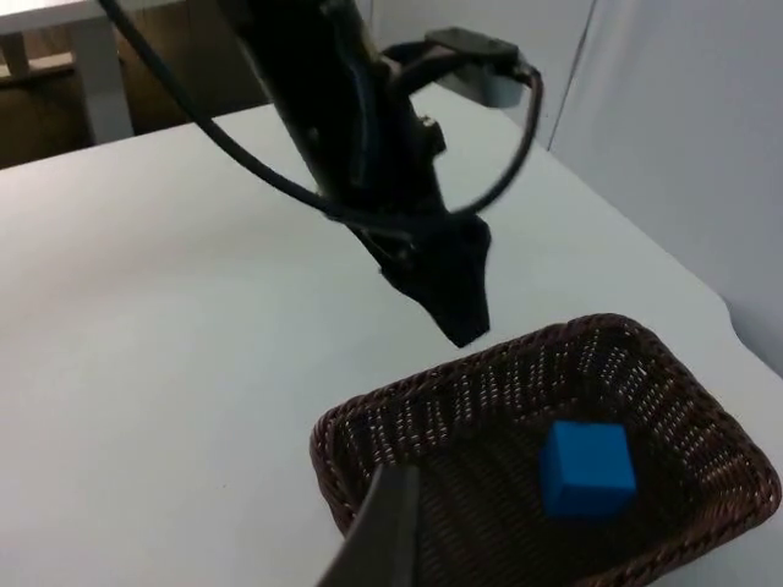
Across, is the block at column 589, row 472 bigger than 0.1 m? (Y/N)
N
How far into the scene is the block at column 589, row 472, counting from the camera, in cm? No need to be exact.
Approximately 51 cm
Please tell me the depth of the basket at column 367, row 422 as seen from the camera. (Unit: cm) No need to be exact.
Approximately 53 cm
